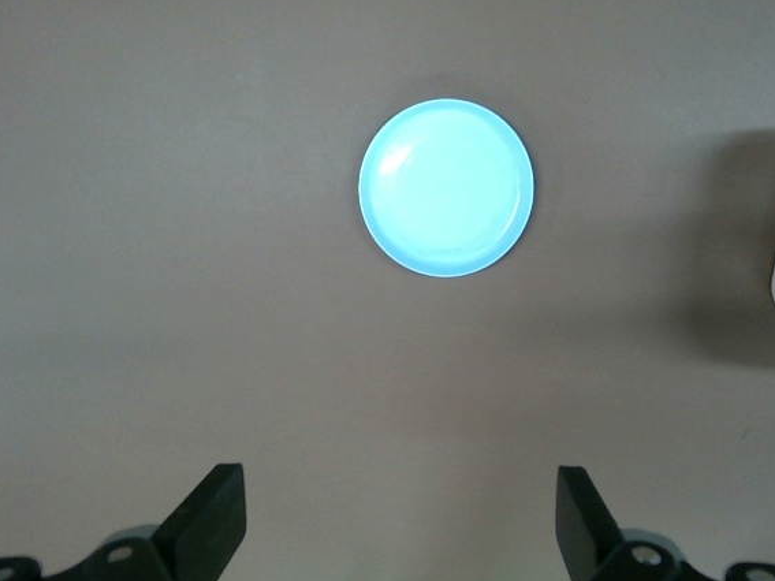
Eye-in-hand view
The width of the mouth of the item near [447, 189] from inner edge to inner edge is 17.0 centimetres.
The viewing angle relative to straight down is 14°.
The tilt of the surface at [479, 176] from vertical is 87°.
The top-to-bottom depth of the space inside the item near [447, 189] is 1.1 centimetres.
